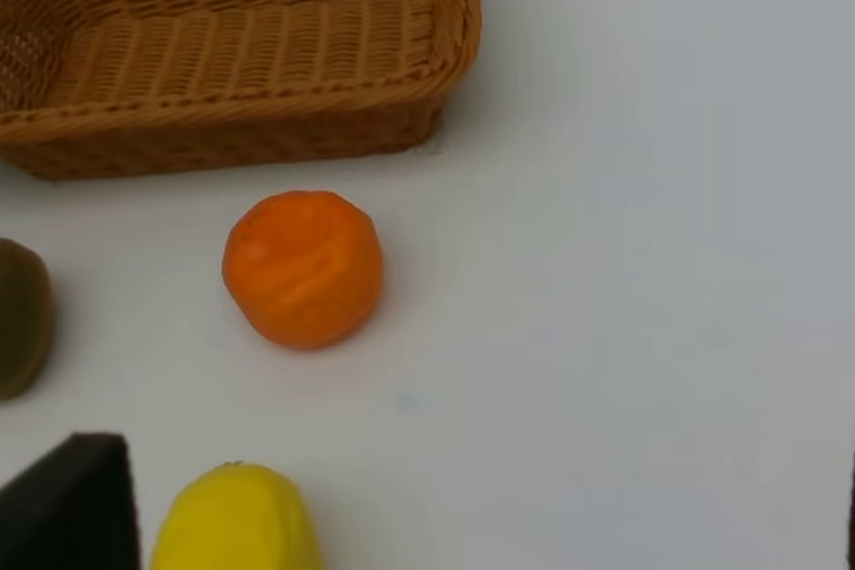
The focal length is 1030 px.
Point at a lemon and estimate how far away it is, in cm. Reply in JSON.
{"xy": [235, 547], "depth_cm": 34.9}
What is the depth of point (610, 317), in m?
0.471
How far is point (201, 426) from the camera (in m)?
0.455
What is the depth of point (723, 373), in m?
0.445
